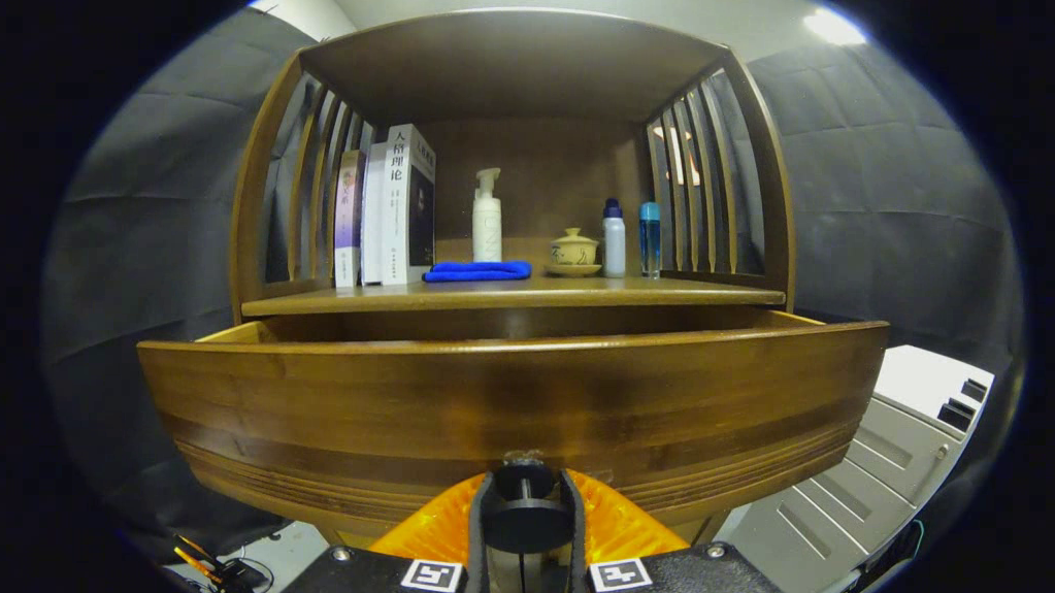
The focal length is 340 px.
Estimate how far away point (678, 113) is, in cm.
39.2
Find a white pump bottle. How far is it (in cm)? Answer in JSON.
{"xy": [488, 221], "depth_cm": 47.0}
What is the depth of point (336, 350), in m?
0.14
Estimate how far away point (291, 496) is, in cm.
15.5
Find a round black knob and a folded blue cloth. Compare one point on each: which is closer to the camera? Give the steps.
Round black knob: at (525, 522), depth ≈ 11.3 cm
Folded blue cloth: at (476, 271), depth ≈ 44.2 cm
Depths: 11.3 < 44.2
Closer to the camera: round black knob
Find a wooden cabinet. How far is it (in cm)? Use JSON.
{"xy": [519, 156], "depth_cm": 54.1}
